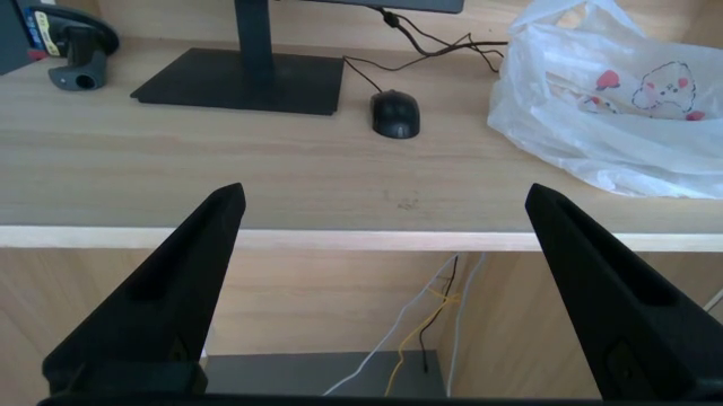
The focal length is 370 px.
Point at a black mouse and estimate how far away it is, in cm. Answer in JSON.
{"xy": [395, 107], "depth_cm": 39.1}
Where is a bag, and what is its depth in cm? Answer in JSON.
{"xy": [606, 105], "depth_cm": 50.8}
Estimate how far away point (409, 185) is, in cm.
31.9
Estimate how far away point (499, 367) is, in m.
0.818
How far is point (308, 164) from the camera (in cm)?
33.4
